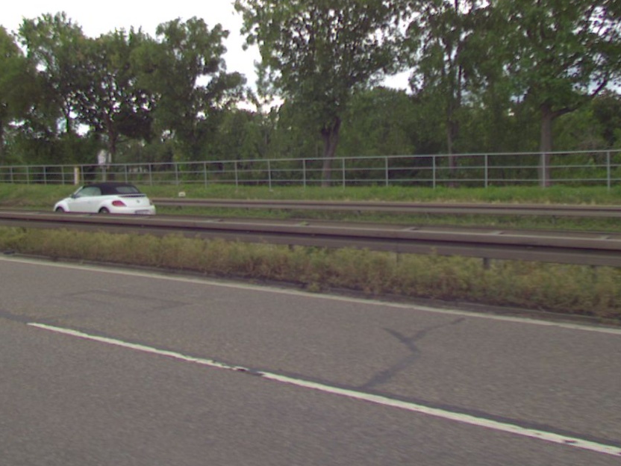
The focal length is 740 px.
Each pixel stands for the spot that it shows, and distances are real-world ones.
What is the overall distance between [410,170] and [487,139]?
471 cm

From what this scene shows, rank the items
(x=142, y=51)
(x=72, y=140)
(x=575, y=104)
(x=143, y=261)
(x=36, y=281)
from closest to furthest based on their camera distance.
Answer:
(x=36, y=281), (x=143, y=261), (x=575, y=104), (x=142, y=51), (x=72, y=140)

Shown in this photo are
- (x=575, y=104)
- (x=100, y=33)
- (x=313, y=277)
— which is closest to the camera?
(x=313, y=277)

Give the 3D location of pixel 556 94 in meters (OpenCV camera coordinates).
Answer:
(8.75, -4.82, 26.89)

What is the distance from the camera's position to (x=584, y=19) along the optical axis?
1150 inches

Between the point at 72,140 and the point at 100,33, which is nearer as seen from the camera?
the point at 72,140

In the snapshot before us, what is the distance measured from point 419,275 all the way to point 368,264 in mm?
916

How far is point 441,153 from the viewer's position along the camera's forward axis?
1299 inches

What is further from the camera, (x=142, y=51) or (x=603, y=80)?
(x=142, y=51)

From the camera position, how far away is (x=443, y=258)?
32.6 ft

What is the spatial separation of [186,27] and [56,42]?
42.8 feet

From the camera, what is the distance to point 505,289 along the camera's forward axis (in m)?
8.79

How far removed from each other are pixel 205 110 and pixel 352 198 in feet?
49.0

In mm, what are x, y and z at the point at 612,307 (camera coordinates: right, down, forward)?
(3146, 740, 8103)

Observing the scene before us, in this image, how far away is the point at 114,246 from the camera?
13520 mm

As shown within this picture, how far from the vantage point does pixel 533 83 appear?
2831 cm

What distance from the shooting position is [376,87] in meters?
37.3

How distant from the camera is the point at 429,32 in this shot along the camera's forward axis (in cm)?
3140

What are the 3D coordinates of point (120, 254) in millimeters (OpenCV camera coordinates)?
(-3417, 374, 13209)

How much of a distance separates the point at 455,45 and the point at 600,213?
17281mm

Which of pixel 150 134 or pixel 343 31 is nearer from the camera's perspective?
pixel 343 31

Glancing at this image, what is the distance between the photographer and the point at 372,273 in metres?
10.0

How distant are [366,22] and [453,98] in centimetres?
547
